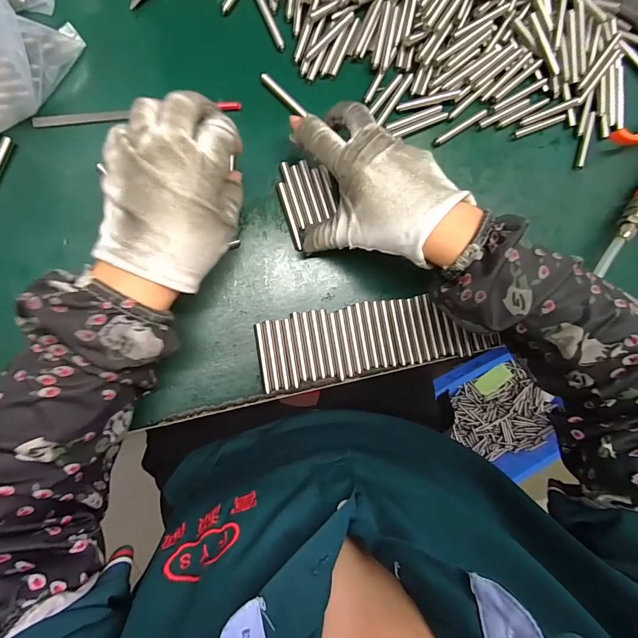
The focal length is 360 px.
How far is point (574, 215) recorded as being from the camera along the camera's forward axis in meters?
0.35

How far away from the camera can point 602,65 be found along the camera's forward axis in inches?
13.52

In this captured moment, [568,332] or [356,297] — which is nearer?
[568,332]

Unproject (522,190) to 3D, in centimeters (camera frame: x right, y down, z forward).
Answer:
(19.7, -12.5, 34.8)

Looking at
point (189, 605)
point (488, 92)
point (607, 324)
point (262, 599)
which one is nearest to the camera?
point (262, 599)

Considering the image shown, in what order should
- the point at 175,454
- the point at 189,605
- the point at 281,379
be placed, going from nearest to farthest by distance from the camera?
the point at 189,605, the point at 281,379, the point at 175,454

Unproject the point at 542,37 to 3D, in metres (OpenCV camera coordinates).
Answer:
(0.207, -0.261, 0.332)

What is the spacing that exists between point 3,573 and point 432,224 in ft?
0.98

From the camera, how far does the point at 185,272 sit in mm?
224

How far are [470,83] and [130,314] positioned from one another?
34.9 centimetres

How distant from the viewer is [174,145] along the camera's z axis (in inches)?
8.40

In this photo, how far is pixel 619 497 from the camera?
203 millimetres

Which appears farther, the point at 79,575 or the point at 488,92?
the point at 488,92

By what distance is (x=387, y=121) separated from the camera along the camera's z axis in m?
0.33

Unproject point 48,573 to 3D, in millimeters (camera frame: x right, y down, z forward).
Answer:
(-140, 132, 188)

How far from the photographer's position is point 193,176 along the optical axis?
8.43 inches

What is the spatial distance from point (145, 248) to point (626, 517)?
302mm

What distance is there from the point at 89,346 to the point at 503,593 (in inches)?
9.20

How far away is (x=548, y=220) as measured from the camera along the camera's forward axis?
35.1cm

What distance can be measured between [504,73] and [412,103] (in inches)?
3.87

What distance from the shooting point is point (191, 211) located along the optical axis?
215 millimetres

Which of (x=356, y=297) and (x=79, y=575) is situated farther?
(x=356, y=297)

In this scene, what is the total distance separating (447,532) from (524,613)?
6.0cm
